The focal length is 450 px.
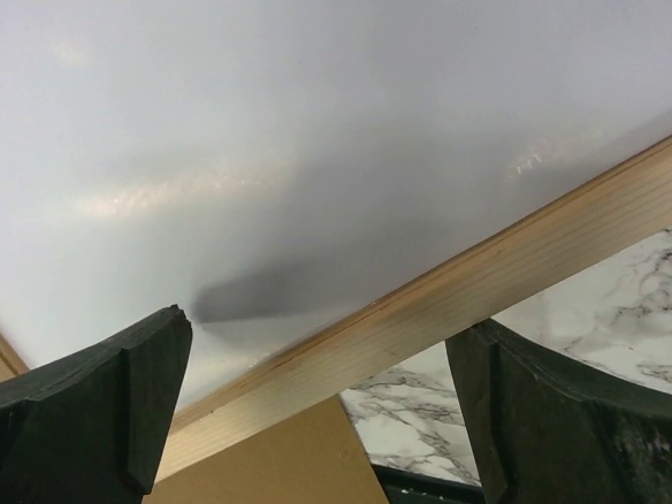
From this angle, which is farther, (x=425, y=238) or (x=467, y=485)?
(x=467, y=485)

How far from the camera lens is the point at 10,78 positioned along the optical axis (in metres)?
0.145

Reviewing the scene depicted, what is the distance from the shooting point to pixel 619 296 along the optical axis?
0.642ft

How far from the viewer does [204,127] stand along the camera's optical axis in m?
0.139

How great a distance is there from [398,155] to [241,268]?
6.4 cm

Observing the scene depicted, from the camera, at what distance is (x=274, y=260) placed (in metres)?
0.146

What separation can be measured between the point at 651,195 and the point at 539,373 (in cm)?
5.4

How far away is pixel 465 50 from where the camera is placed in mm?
112

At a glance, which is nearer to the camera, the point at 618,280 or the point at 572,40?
the point at 572,40

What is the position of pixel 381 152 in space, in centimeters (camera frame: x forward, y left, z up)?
(12.6, -1.3, 2.8)

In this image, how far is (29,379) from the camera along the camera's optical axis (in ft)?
0.283

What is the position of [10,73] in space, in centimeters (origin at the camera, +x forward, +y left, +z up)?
(14.4, 10.5, 5.8)

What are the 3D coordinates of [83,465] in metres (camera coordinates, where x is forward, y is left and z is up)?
(0.085, 0.048, -0.041)

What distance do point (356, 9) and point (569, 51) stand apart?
0.053 meters

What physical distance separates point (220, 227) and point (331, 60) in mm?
63

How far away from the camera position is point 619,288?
7.64 inches

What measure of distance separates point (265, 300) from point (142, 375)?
49 millimetres

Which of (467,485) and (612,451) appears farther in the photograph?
(467,485)

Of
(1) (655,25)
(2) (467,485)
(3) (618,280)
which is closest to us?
(1) (655,25)

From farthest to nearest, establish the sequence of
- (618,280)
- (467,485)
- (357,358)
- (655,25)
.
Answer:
1. (467,485)
2. (618,280)
3. (357,358)
4. (655,25)

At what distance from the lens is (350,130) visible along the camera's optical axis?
0.415 ft

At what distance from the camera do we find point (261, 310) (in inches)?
5.98

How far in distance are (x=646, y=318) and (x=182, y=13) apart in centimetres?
21.5
